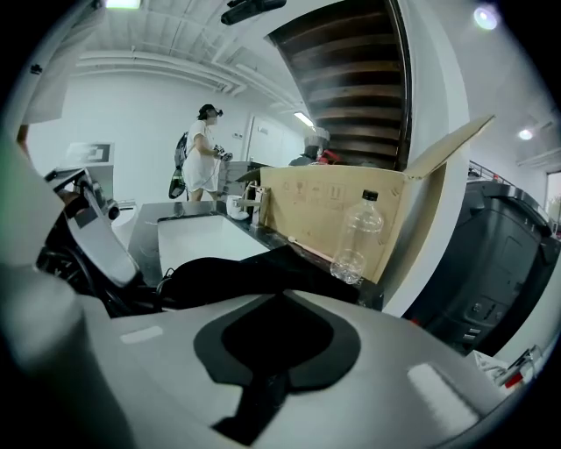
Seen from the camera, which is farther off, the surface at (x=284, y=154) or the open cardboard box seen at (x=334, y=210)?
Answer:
The farther one is the surface at (x=284, y=154).
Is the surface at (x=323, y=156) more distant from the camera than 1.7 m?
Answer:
No.
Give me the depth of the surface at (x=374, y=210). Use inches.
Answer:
I'd say 9.0 in.
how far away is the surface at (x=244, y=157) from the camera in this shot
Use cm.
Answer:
The camera is 253.1 cm from the surface at (x=244, y=157).
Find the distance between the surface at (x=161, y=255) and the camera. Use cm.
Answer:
The depth is 26.9 cm.
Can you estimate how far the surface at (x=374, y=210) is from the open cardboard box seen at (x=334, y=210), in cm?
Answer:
Roughly 12.2 cm in a straight line.
